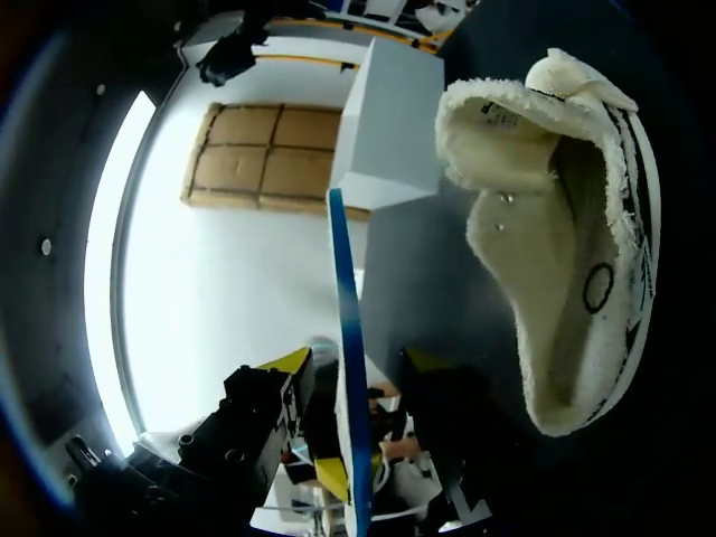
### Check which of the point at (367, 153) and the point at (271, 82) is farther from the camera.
The point at (271, 82).

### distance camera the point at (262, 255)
1.45 m.

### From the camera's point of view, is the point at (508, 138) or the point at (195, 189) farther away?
The point at (195, 189).

